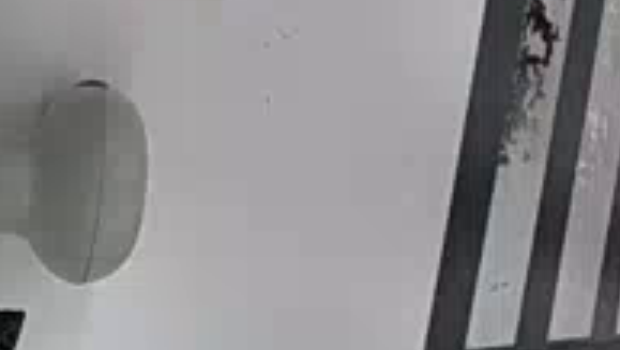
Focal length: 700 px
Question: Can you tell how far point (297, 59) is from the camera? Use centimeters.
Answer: 37.8 cm.

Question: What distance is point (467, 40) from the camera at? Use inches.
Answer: 20.5 in.

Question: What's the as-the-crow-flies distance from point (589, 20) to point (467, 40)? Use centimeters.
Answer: 255.1 cm.

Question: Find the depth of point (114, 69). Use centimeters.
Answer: 28.9 cm.

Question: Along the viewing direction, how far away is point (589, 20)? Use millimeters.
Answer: 2812 mm.

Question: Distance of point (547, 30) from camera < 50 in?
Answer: No.

